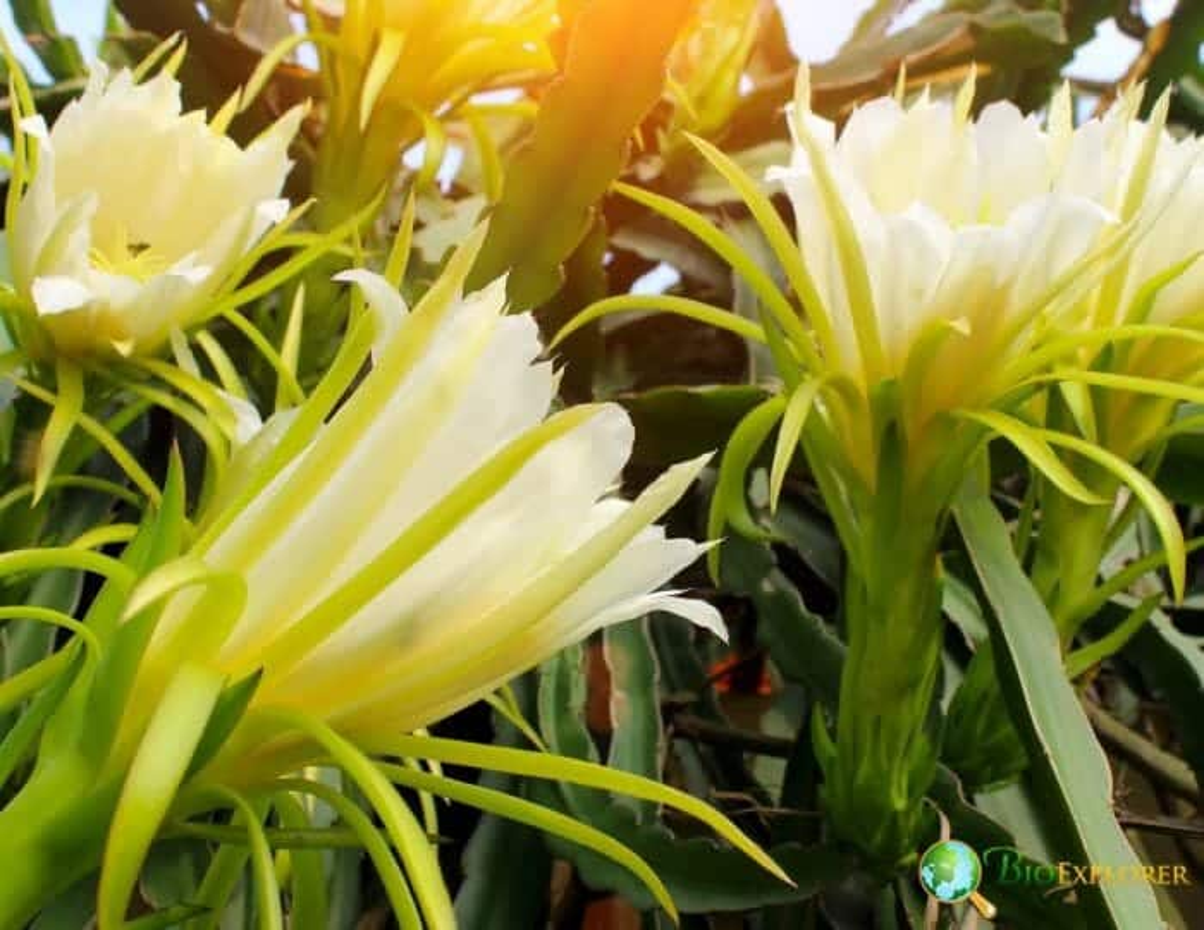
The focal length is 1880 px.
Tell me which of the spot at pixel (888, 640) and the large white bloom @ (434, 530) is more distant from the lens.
spot at pixel (888, 640)
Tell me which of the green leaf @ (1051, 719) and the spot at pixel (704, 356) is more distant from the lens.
spot at pixel (704, 356)
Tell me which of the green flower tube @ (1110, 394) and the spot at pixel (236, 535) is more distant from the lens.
green flower tube @ (1110, 394)
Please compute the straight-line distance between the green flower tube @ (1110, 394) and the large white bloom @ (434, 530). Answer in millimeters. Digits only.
325
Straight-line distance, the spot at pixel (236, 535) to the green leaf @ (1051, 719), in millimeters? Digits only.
293
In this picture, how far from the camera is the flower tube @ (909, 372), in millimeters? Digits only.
650
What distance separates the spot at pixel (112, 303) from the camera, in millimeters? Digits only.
675
